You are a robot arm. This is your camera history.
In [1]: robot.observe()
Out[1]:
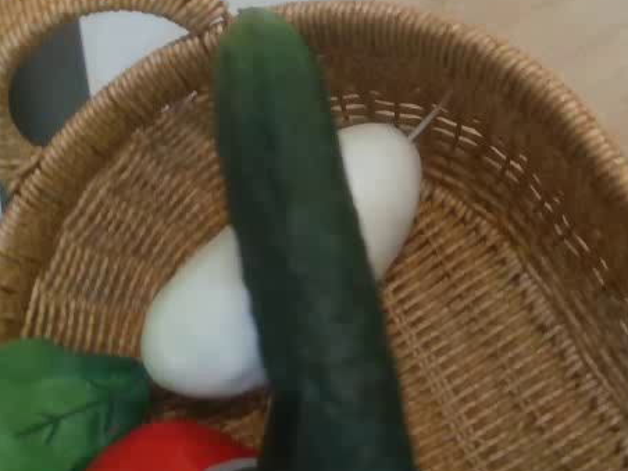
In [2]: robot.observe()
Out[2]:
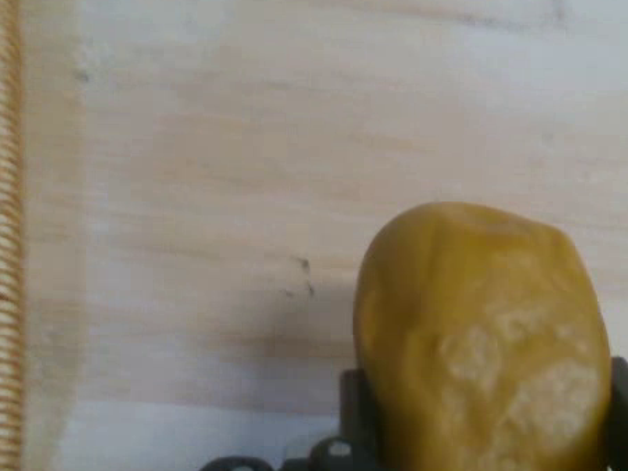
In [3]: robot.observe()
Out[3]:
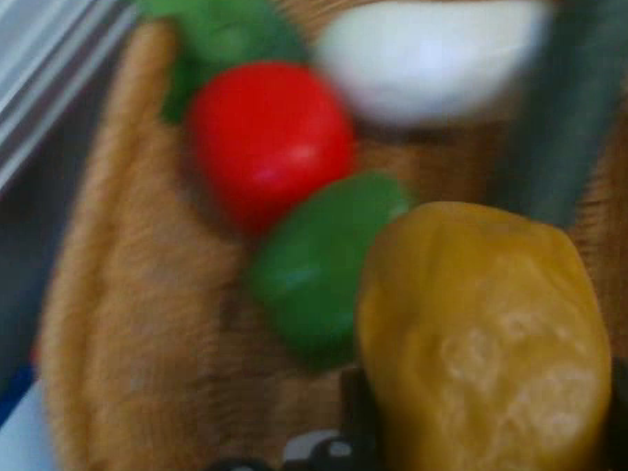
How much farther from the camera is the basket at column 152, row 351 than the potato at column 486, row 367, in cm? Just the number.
20.3
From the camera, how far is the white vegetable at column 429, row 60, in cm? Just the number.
36.8
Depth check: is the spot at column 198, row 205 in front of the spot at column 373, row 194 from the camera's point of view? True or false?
false
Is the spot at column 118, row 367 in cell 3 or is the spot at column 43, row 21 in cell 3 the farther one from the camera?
spot at column 43, row 21 in cell 3
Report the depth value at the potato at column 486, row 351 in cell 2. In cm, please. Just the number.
15.7
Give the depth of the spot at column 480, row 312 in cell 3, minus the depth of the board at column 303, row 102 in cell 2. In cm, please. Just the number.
-12.5
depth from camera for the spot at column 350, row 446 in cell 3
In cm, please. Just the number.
13.1
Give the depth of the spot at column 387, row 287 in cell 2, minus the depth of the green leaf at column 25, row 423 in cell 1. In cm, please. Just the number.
-14.1
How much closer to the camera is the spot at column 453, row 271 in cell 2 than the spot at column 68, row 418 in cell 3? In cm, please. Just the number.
14.8
